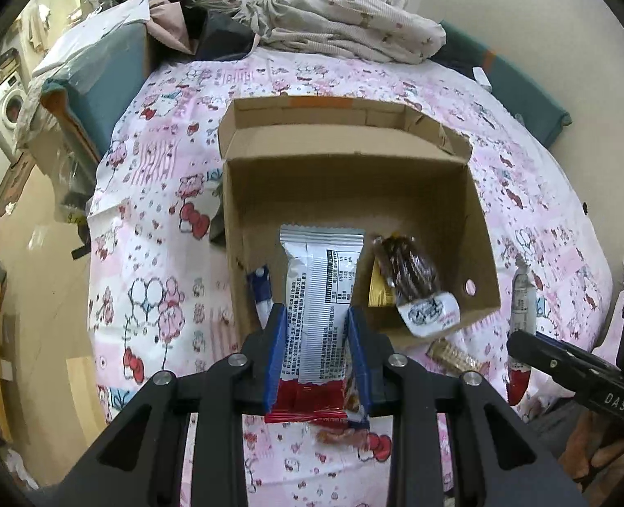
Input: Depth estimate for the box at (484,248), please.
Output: 0.250 m
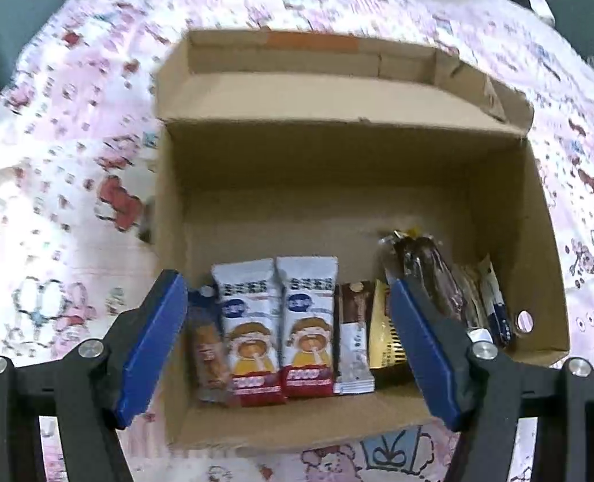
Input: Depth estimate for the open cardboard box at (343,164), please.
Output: 0.264 m
